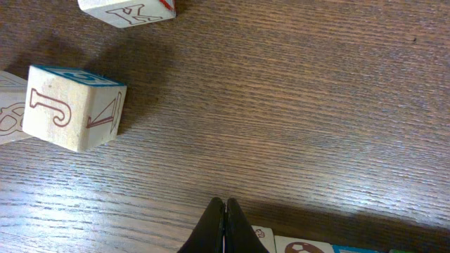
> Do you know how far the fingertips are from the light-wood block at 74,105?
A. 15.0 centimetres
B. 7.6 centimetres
B. 7.6 centimetres
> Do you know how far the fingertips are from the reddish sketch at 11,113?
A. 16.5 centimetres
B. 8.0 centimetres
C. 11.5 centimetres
C. 11.5 centimetres
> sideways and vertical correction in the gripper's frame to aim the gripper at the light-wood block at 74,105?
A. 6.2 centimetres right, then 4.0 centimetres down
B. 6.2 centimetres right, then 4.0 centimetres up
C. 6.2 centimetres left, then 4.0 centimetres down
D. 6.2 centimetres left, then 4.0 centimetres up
D. 6.2 centimetres left, then 4.0 centimetres up
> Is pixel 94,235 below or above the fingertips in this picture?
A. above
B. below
B. below
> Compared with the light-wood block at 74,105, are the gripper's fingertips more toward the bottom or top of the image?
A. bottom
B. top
A. bottom
